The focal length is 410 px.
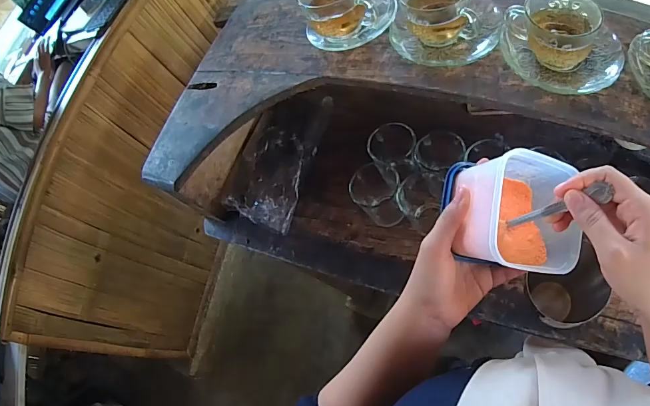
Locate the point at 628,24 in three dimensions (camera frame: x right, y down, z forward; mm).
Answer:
(343, -238, 364)

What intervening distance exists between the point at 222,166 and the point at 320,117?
16.6 cm

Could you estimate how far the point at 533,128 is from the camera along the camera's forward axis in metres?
0.53

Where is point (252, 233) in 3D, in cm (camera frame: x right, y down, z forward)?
(-10.9, 4.3, 60.6)

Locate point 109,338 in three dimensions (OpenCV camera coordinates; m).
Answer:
(-0.706, 0.374, 1.100)

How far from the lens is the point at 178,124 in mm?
574

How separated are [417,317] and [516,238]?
0.11 meters

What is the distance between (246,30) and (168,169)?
243mm

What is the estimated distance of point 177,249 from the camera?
4.467ft

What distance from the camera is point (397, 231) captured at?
529mm

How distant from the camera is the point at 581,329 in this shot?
0.39 m

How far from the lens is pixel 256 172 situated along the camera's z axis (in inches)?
23.68

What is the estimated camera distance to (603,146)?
475mm

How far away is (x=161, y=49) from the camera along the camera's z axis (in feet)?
3.77

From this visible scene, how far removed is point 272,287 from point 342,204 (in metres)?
1.03

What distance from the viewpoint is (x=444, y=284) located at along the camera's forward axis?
0.31 m
